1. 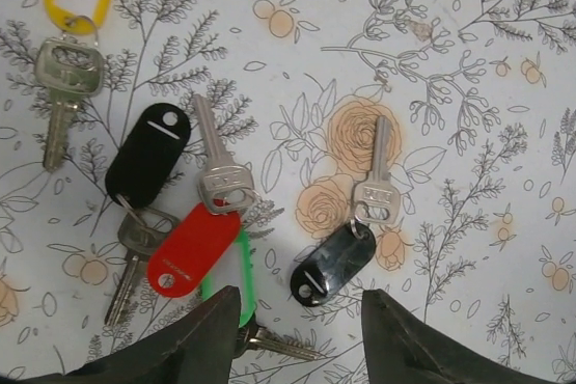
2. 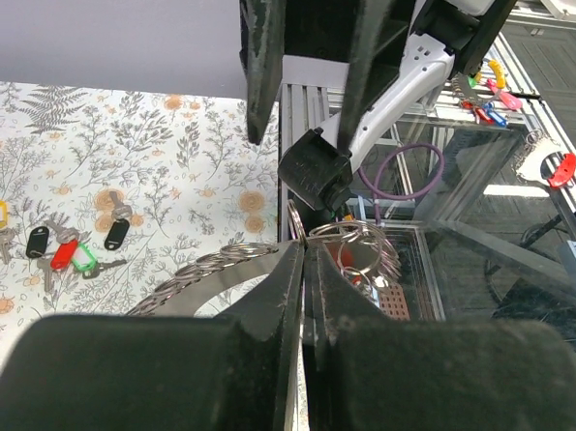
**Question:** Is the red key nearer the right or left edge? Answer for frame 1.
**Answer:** left

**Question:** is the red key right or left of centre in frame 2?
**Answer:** left

